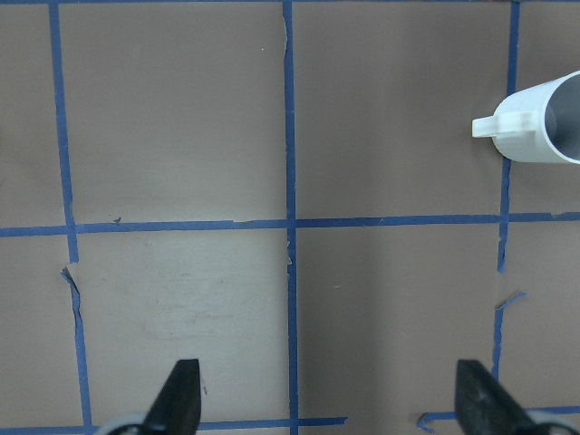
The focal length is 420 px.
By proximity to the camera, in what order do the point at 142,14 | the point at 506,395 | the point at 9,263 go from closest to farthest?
the point at 506,395 → the point at 142,14 → the point at 9,263

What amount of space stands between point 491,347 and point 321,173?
0.943ft

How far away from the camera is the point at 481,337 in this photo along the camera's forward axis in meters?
0.492

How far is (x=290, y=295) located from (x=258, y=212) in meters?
0.102

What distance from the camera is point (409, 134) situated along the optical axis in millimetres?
458

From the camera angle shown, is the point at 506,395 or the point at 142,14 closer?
the point at 506,395

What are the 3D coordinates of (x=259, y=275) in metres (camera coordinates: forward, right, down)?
(0.472, -0.037, 0.063)

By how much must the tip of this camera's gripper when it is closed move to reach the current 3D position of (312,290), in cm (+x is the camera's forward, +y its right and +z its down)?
(31.7, 1.0, 2.3)

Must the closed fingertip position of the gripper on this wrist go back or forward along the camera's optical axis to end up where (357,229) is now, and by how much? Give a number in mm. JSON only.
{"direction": "forward", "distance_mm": 309}

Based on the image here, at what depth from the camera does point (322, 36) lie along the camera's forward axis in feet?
1.447

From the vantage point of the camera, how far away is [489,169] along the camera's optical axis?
46.6cm

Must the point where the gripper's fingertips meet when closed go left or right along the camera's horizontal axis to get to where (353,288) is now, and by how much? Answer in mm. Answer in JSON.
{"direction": "right", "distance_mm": 57}

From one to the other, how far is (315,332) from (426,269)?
0.476 feet

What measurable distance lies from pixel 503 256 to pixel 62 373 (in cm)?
52.1

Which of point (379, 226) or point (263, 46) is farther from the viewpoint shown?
point (379, 226)

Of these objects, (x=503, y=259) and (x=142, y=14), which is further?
(x=503, y=259)

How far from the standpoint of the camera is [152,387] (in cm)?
48.5

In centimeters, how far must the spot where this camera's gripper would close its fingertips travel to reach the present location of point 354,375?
36.0

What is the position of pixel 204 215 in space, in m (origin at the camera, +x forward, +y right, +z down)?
(0.461, -0.097, -0.004)

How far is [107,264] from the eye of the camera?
0.464m

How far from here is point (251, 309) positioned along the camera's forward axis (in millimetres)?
477

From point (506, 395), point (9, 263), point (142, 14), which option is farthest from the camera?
point (9, 263)

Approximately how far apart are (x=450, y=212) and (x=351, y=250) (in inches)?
4.70

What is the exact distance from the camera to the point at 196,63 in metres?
0.440

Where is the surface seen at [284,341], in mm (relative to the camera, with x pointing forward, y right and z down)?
(483, -10, 140)

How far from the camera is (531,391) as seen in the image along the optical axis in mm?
503

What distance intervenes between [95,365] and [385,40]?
48.2 centimetres
